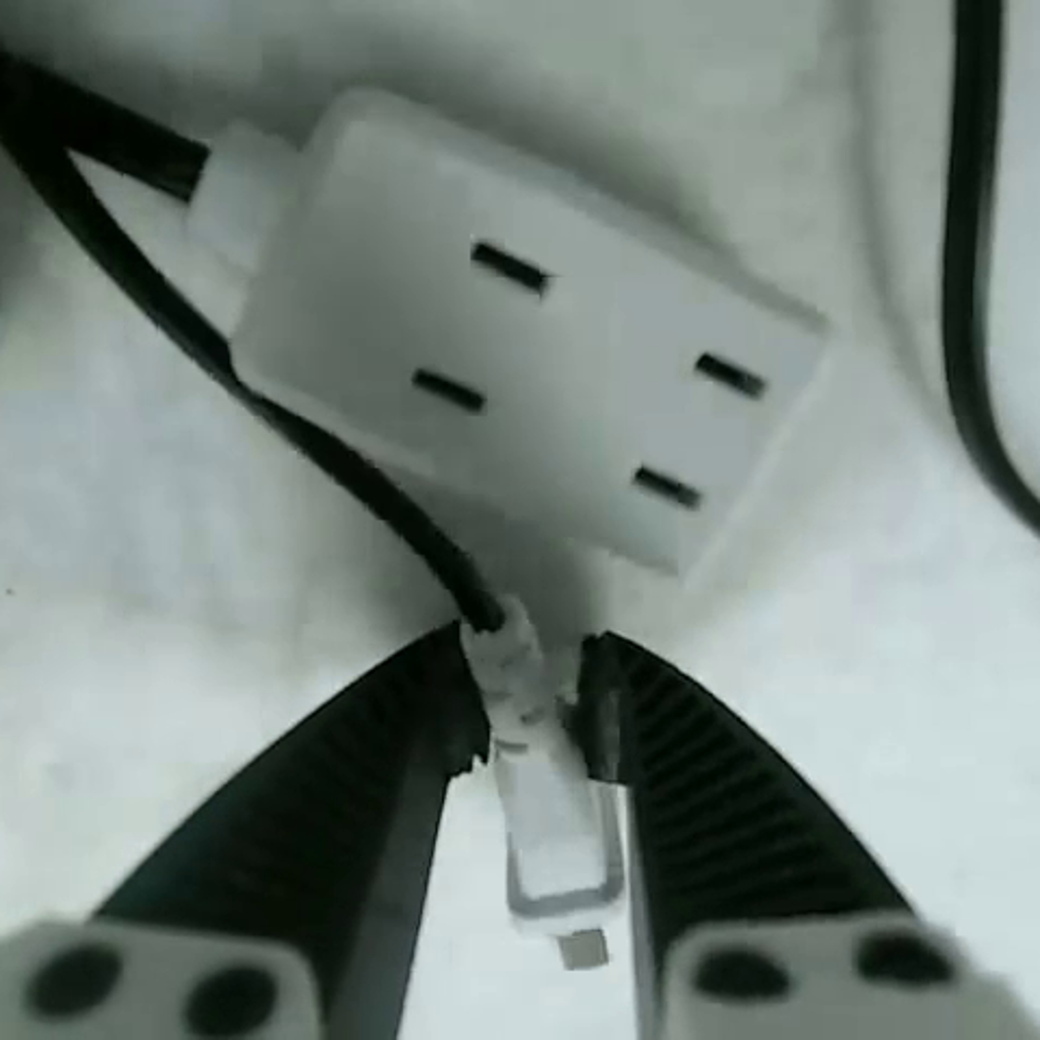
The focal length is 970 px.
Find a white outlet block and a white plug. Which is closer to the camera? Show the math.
White outlet block: pixel (529, 369), depth ~ 9.7 cm
White plug: pixel (551, 813), depth ~ 12.5 cm
Comparison: 9.7 < 12.5
Answer: white outlet block
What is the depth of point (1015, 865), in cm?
17.7
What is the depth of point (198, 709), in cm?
12.3
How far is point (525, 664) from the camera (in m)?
0.117
